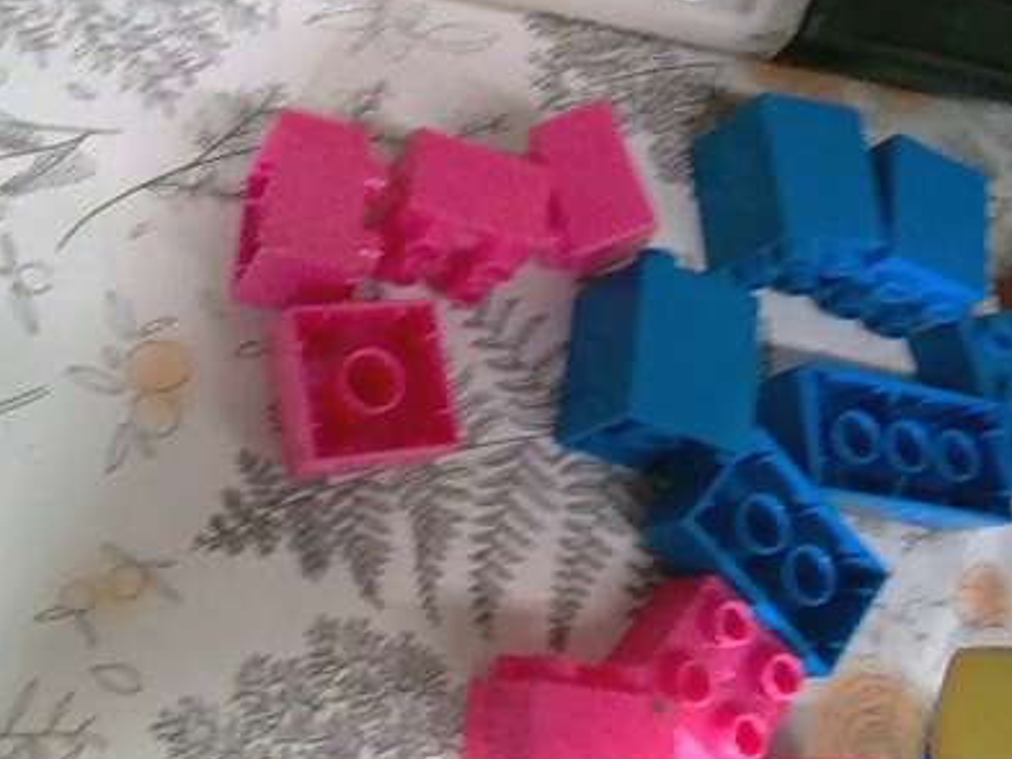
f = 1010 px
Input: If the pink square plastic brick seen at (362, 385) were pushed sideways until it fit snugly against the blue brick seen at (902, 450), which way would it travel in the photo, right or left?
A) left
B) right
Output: B
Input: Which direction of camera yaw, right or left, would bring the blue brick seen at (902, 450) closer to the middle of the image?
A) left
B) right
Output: B
